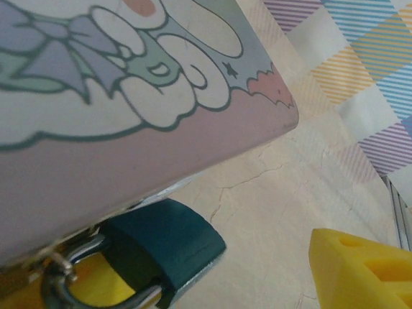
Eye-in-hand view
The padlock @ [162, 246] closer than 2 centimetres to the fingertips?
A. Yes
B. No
B

